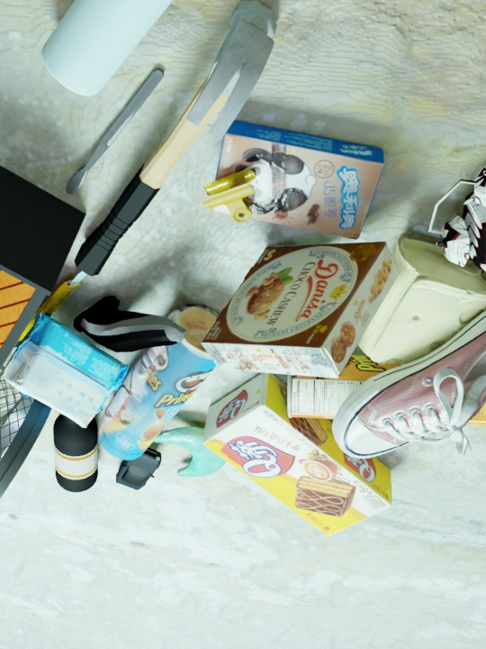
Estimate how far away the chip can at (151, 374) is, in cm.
99.0
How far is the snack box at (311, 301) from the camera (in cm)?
80.1
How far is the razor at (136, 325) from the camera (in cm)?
91.9
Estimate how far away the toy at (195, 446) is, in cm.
107.8
